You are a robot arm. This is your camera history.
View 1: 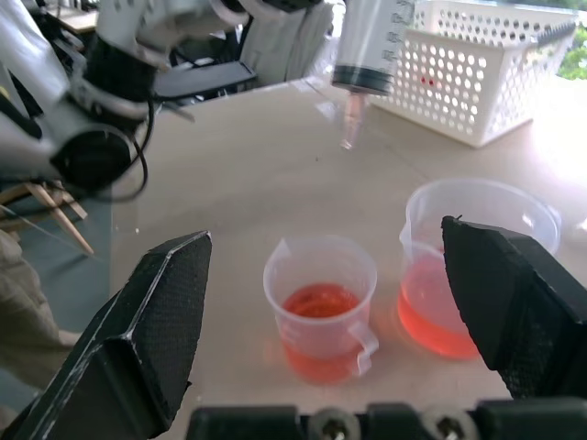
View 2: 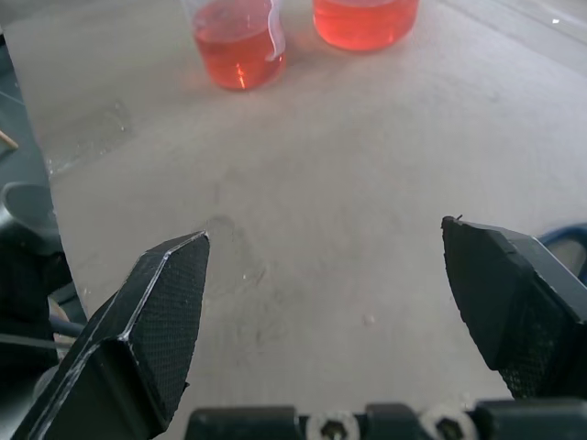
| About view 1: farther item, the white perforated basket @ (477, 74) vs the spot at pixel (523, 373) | The white perforated basket @ (477, 74) |
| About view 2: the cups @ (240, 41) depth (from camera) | 24.4 centimeters |
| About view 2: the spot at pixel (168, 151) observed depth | 24.9 centimeters |
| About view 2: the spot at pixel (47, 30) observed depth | 35.3 centimeters |
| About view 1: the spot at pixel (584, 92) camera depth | 57.3 centimeters |
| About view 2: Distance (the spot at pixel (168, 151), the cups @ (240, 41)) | 9.0 centimeters |
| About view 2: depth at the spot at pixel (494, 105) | 24.3 centimeters |
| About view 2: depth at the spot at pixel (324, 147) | 23.5 centimeters |
